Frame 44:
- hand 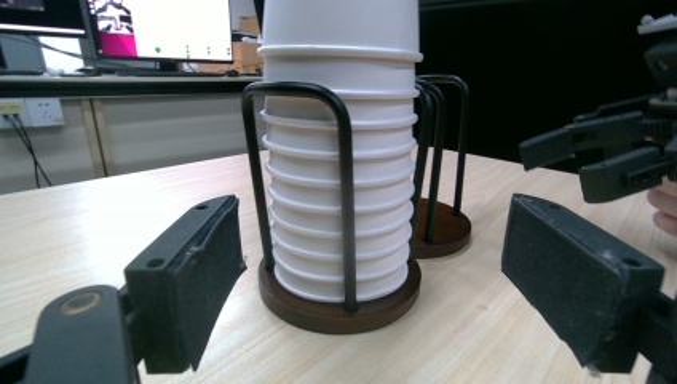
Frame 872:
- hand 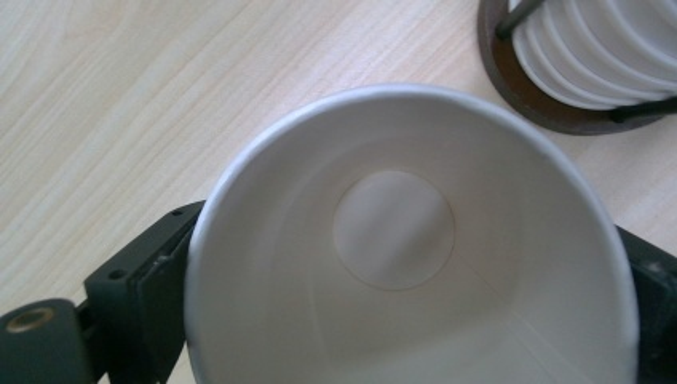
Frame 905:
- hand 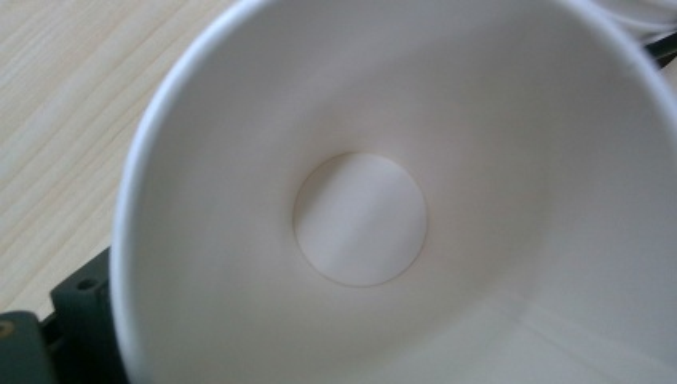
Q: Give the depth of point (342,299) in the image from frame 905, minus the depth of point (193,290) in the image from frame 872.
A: 53 millimetres
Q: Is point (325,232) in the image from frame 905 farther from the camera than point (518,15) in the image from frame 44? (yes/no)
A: no
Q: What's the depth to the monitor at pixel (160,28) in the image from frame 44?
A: 1450 millimetres
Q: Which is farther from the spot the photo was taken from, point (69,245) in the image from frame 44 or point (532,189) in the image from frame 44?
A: point (532,189) in the image from frame 44
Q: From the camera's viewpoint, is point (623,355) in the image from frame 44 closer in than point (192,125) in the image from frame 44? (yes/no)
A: yes
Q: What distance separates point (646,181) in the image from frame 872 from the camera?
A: 168 millimetres
